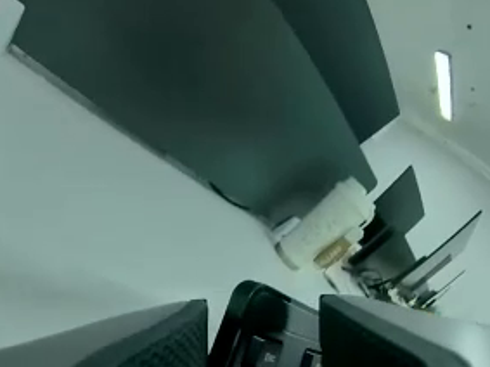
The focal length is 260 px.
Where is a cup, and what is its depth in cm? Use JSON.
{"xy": [324, 224], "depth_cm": 45.2}
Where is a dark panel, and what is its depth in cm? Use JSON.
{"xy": [135, 33], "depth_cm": 25.7}
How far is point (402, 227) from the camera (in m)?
1.246
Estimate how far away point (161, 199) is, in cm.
29.6
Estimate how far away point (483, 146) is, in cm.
374.8
